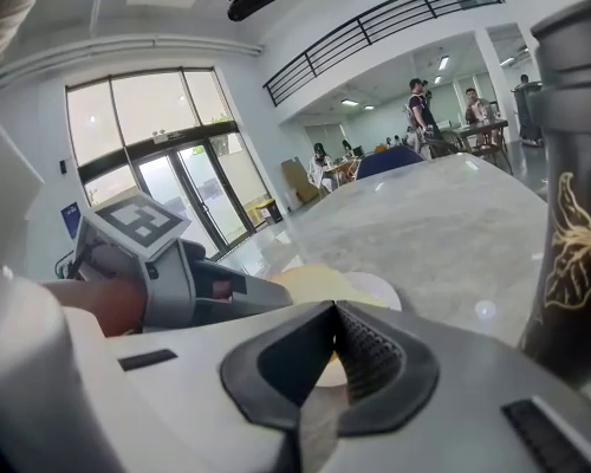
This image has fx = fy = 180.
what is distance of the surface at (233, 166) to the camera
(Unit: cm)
about 388.2 cm

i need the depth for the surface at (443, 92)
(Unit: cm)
about 274.3 cm

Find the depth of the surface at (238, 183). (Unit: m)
about 3.952 m

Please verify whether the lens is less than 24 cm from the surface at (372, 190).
no

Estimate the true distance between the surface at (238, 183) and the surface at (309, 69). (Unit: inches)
about 125.7 in

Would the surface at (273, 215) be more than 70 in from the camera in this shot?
yes

